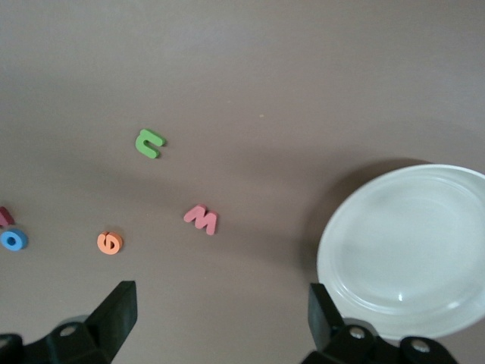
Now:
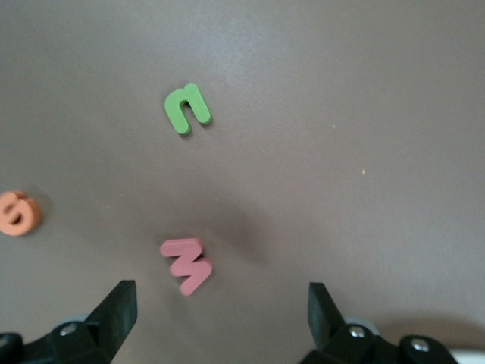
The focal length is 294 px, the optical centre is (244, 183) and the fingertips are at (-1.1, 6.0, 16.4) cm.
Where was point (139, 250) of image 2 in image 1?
[175, 226]
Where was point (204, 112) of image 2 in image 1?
[158, 140]
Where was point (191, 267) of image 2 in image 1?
[205, 219]
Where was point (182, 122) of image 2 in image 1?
[150, 152]
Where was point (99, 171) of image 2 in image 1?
[131, 200]
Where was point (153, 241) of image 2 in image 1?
[179, 218]
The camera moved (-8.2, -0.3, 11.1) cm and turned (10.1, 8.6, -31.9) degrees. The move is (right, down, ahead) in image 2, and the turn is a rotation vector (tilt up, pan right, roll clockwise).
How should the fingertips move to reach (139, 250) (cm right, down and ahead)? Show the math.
In image 1: (175, 226)
Lens distortion: small
With the camera's turn undone = (175, 226) rotated by (-10.1, -8.6, 31.9) degrees = (97, 222)
Disparity in x = 97 - 139 = -42 px
Pixels from centre = 97 - 244 = -147 px
Depth = (focal length × move right - pixels from centre × move ahead) / disparity = (294 × (-8.2) - (-147) × 11.1) / (-42) = (-2410.8 - (-1631.7)) / (-42) = -779.1 / (-42) = 18.6 cm
Right of the camera = (x - centre x) × depth / focal length = (139 - 244) × 18.6 / 294 = -6.6 cm
Down from the camera = (y - centre y) × depth / focal length = (250 - 183) × 18.6 / 294 = 4.2 cm
Offset = (right, down, depth) - fingertips = (-6.6, 4.2, 18.6) - (-1.1, 6.0, 16.4) = (-5.5, -1.8, 2.2) cm
Between the fingers? no
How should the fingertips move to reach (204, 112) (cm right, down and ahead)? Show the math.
In image 1: (158, 140)
Lens distortion: small
With the camera's turn undone = (158, 140) rotated by (-10.1, -8.6, 31.9) degrees = (136, 137)
Disparity in x = 136 - 204 = -68 px
Pixels from centre = 136 - 244 = -108 px
Depth = (focal length × move right - pixels from centre × move ahead) / disparity = (294 × (-8.2) - (-108) × 11.1) / (-68) = (-2410.8 - (-1198.8)) / (-68) = -1212 / (-68) = 17.8 cm
Right of the camera = (x - centre x) × depth / focal length = (204 - 244) × 17.8 / 294 = -2.4 cm
Down from the camera = (y - centre y) × depth / focal length = (112 - 183) × 17.8 / 294 = -4.3 cm
Offset = (right, down, depth) - fingertips = (-2.4, -4.3, 17.8) - (-1.1, 6.0, 16.4) = (-1.3, -10.3, 1.4) cm
Between the fingers? no
